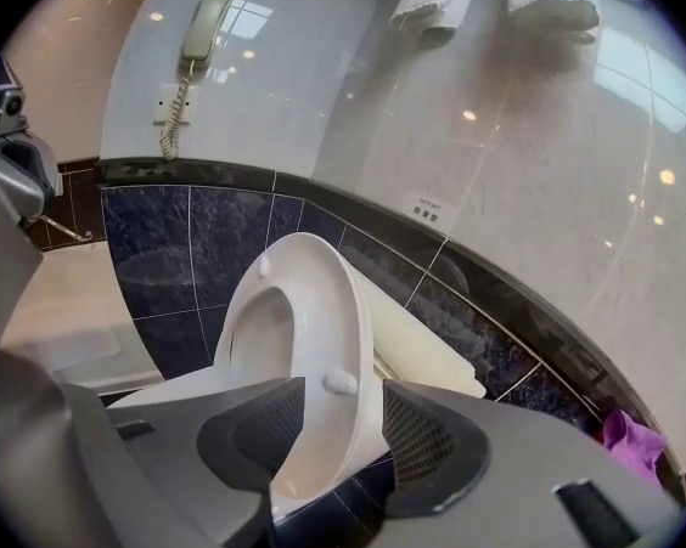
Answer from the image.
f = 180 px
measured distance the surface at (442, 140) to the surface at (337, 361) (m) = 0.37
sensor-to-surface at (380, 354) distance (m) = 0.26
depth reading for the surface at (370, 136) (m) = 0.37
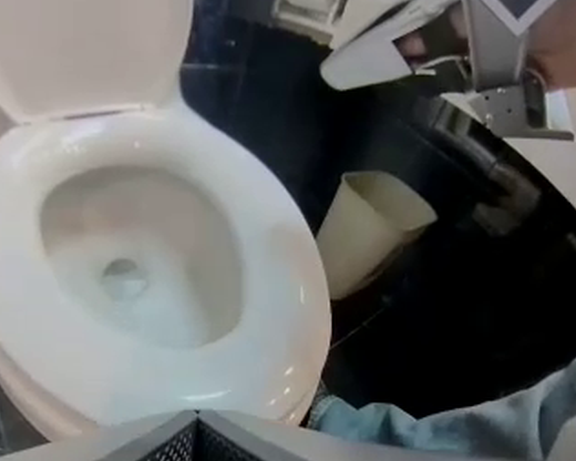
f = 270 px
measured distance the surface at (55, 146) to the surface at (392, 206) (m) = 0.83
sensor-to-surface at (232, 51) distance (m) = 0.74
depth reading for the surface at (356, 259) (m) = 0.72
